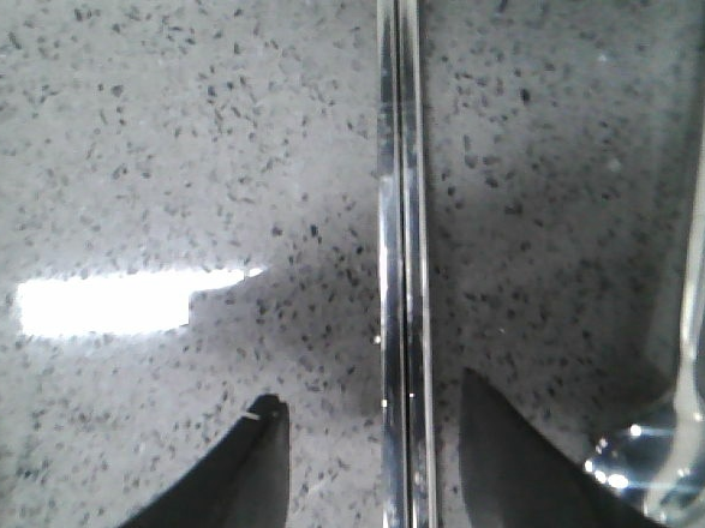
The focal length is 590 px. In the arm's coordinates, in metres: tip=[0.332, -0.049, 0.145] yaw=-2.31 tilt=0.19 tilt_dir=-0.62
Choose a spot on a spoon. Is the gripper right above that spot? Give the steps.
Spoon: pixel (665, 462)
Where the gripper would land: (383, 377)
Offset right in the image: about 0.071 m
Offset up in the image: about -0.025 m
Image right, in the arm's axes = (cos(yaw), sin(yaw)) = (cos(-2.31), sin(-2.31)) = (-0.674, -0.739)
Image up, in the arm's axes = (-sin(yaw), cos(yaw)) = (0.739, -0.674)
Move = offset right * image right + offset up * image up = 0.071 * (-0.674, -0.739) + (-0.025) * (0.739, -0.674) = (-0.066, -0.036) m
New position = tip + move = (0.332, -0.049) + (-0.066, -0.036) = (0.266, -0.085) m
Distance to move = sqrt((-0.066)^2 + (-0.036)^2) = 0.075 m
Lined up (within 0.02 m)? 0.075 >= 0.02, so no
